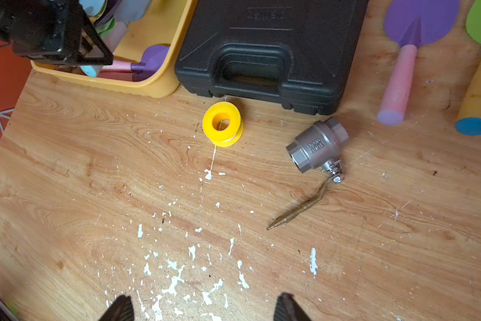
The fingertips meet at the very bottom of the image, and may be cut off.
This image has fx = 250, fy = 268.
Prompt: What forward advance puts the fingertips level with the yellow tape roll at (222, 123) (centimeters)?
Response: 31.3 centimeters

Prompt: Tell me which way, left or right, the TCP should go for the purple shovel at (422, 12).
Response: right

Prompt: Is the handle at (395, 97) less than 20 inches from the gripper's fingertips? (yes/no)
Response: yes

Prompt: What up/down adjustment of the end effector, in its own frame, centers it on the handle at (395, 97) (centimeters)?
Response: 3.1 centimeters up

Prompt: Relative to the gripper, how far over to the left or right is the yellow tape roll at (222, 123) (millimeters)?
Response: 26 millimeters to the right

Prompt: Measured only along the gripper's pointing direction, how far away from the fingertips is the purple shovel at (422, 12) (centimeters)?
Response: 30.0 centimeters

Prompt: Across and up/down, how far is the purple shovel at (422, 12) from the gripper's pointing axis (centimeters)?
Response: 27.4 centimeters to the right, then 11.3 centimeters up

